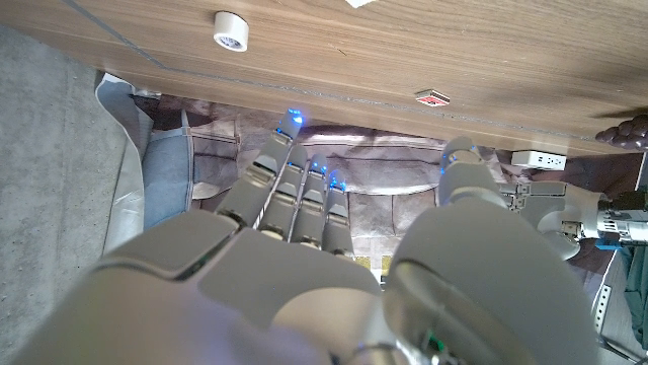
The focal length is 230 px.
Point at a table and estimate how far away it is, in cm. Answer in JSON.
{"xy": [406, 41], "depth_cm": 28.3}
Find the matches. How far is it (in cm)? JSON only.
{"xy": [431, 98], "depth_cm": 42.5}
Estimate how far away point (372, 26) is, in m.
0.27
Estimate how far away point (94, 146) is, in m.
0.61
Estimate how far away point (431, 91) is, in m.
0.41
